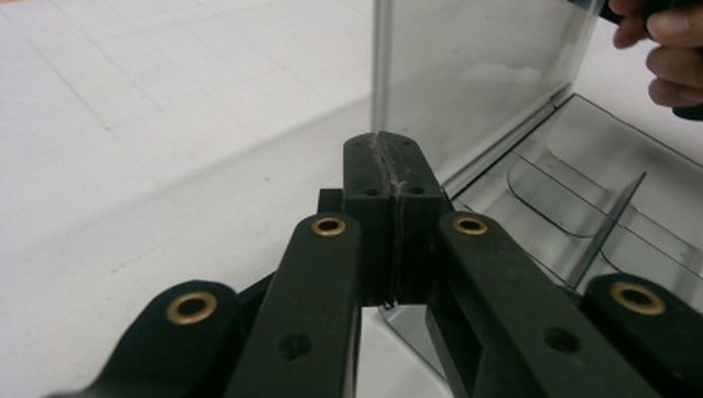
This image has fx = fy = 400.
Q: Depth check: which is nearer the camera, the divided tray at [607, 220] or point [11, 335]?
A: point [11, 335]
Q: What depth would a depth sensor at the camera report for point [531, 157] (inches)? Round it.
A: 10 inches
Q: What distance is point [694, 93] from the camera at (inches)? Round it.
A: 9 inches
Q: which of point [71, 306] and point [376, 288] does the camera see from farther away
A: point [71, 306]
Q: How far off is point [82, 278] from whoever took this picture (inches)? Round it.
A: 6 inches
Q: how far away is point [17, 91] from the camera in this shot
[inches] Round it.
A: 9 inches
